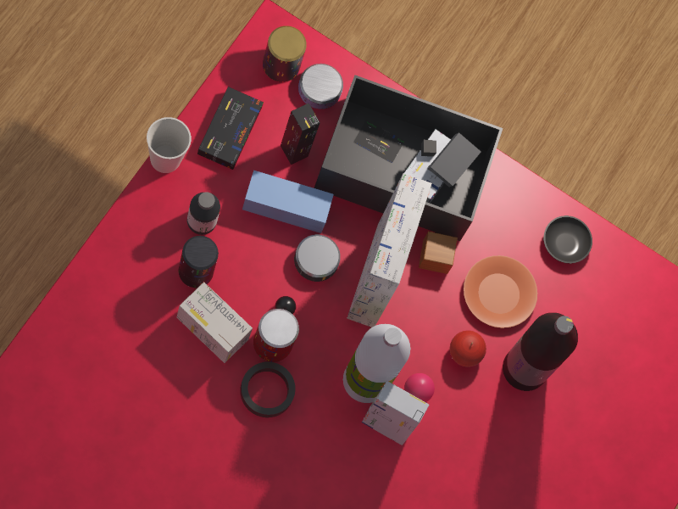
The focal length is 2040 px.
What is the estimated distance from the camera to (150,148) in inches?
149.17

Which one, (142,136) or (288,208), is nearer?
(288,208)

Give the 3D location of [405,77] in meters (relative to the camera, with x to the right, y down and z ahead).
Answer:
(0.158, -0.419, 4.843)

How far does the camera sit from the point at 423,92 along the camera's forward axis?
483.8cm

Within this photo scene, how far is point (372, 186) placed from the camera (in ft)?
12.542

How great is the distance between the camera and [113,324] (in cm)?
379.3

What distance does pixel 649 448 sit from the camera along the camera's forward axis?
3.864 meters

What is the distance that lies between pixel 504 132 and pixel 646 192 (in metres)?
0.364

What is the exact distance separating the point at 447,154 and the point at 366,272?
30.3 cm

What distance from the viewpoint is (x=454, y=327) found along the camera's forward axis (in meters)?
3.884

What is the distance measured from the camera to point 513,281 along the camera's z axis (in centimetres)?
392.4

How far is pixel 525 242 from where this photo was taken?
3956 mm

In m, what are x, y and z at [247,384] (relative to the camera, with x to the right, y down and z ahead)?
(-0.168, 0.240, 3.769)

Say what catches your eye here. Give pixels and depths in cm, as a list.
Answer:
- bottle [203,213]: 378.0 cm

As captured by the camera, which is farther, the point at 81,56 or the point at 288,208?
the point at 81,56

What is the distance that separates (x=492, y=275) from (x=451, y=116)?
0.314 meters

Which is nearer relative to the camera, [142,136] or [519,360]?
[519,360]

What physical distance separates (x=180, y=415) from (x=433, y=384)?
1.551ft
